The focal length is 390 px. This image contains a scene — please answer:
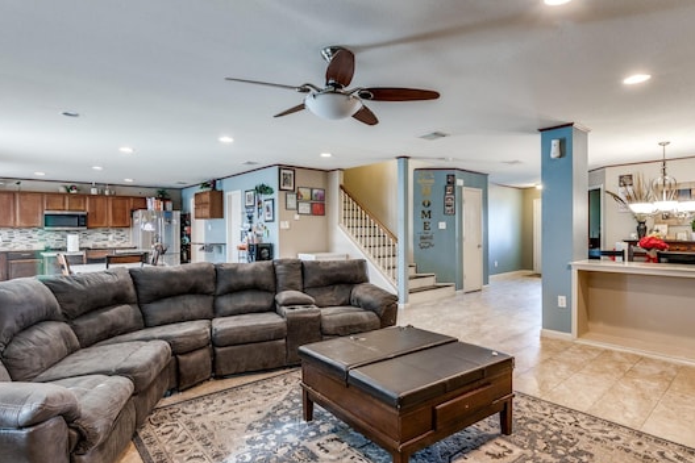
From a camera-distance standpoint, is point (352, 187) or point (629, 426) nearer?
point (629, 426)

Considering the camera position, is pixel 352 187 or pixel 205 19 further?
pixel 352 187

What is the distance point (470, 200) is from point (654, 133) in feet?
11.4

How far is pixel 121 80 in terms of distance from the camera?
295 centimetres

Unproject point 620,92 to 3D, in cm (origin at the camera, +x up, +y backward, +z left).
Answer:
(116, -324, -227)

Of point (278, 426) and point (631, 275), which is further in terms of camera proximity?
point (631, 275)

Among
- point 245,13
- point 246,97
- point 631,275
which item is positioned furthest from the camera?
point 631,275

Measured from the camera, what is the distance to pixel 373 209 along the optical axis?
840 centimetres

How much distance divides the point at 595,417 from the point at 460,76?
2.52 meters

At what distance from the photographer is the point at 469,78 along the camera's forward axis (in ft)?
9.64

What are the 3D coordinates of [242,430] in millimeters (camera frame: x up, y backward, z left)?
(-1236, -2457, 650)

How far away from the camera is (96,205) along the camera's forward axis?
905 cm

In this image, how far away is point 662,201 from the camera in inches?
197

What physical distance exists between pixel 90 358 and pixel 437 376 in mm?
2164

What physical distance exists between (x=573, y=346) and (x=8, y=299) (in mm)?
4810

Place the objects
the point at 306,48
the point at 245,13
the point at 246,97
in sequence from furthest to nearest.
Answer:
the point at 246,97, the point at 306,48, the point at 245,13

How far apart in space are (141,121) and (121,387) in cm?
294

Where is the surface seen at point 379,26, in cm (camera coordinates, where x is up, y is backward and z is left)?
(113, -215, -18)

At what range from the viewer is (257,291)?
13.1 feet

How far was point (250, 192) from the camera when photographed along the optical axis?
25.3ft

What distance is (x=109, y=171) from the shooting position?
7.53 m

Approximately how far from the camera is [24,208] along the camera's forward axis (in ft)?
26.9

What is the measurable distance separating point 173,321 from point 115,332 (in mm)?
478
